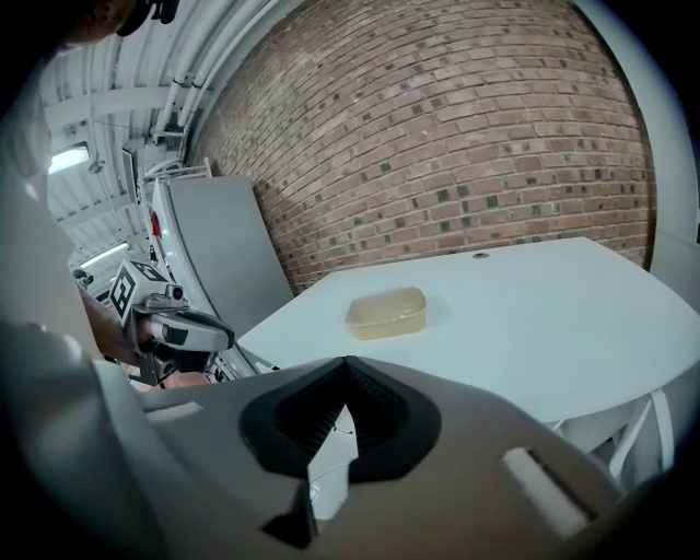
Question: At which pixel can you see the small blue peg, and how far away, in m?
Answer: no small blue peg visible

Question: Tell me how far it is between the point at (283, 349) and the point at (295, 253). (in m)
Answer: 0.757m

Question: I want to know how far the container @ (386, 313) is from the camera. (in m)
Answer: 0.388m

